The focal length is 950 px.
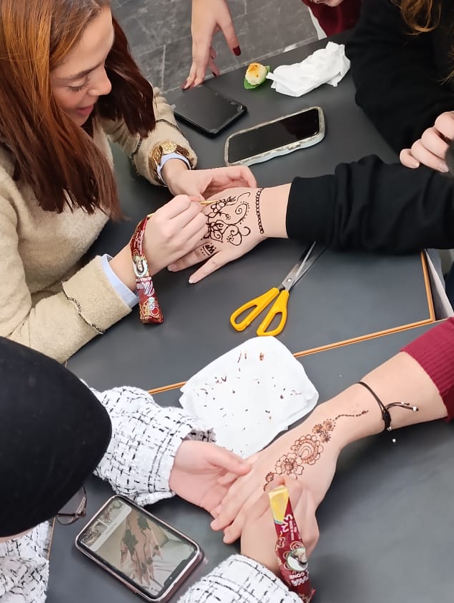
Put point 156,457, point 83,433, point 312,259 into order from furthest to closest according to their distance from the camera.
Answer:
point 312,259
point 156,457
point 83,433

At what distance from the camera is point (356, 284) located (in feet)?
4.95

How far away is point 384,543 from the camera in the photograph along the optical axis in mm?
1155

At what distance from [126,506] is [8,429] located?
36 cm

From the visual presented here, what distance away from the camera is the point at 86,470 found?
3.56 feet

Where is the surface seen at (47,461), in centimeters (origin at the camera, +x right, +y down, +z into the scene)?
(-20, 18, 103)

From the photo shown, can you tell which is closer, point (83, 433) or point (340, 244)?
point (83, 433)

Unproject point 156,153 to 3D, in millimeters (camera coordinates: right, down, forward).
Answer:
(-136, -283, 1866)

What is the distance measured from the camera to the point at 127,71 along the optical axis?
6.03 feet

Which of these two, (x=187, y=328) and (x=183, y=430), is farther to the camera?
(x=187, y=328)

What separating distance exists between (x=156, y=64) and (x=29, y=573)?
2.90 meters

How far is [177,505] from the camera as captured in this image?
4.35 feet

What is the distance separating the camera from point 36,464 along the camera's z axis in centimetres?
102

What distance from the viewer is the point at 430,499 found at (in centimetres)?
118

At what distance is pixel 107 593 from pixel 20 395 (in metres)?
0.37

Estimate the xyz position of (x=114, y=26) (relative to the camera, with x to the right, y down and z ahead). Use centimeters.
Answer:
(-20, -50, 178)

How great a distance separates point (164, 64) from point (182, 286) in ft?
7.74

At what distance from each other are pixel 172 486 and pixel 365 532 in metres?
0.29

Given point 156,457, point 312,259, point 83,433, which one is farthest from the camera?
point 312,259

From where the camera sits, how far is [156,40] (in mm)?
3948

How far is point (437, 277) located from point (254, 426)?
397 mm

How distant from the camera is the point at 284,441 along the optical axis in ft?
4.21

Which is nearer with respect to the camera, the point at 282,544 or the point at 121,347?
the point at 282,544
